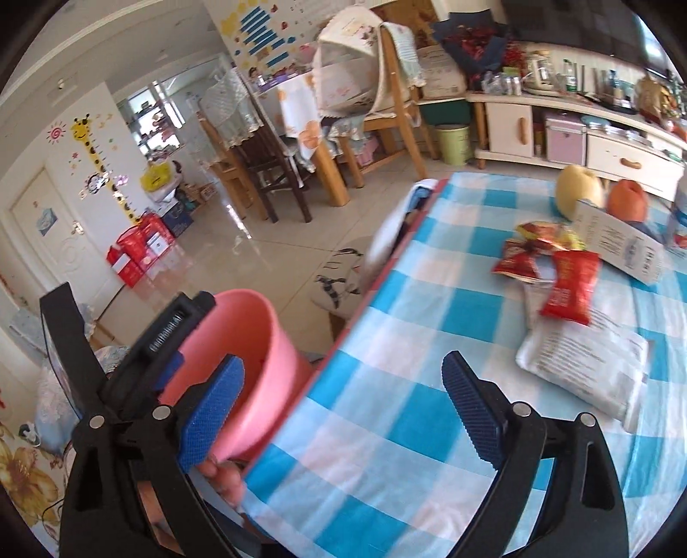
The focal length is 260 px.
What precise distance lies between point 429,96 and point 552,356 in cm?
156.0

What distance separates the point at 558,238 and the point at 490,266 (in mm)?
91

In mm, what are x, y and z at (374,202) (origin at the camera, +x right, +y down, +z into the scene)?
(157, -442, 1375)

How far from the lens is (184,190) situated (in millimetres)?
2697

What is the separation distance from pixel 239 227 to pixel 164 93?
3.25 metres

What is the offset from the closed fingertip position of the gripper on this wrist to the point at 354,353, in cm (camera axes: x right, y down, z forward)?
(0.8, 3.1, 12.5)

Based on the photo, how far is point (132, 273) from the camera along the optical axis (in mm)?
2138

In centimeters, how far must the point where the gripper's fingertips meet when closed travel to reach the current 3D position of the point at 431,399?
11.7

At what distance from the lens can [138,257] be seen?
84.60 inches

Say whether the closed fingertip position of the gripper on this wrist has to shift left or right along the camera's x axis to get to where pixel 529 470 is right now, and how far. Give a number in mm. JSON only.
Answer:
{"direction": "right", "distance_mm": 45}

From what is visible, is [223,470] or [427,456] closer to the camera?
[223,470]

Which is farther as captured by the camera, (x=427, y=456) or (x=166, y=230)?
(x=166, y=230)

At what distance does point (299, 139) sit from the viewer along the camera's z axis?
3.766ft

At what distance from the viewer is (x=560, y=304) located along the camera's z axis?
0.556 feet

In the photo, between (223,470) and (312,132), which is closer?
(223,470)

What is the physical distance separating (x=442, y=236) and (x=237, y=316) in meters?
0.30

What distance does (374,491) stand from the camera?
15.9 centimetres

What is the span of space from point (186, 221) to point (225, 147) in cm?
183.3

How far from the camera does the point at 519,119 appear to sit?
894 millimetres

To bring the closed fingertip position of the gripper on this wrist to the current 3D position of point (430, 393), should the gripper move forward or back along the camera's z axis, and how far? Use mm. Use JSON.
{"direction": "forward", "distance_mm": 74}

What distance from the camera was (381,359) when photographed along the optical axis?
0.800 ft

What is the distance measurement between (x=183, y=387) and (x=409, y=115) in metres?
1.50

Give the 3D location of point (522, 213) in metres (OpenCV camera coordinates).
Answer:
(0.254, -0.101, 0.308)

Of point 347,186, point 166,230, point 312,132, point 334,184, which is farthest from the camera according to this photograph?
point 166,230

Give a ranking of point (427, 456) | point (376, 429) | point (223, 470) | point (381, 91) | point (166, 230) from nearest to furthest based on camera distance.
point (223, 470)
point (427, 456)
point (376, 429)
point (381, 91)
point (166, 230)

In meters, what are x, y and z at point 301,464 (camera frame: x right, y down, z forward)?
(-0.039, 0.158, 0.191)

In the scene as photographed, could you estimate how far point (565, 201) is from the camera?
0.25 m
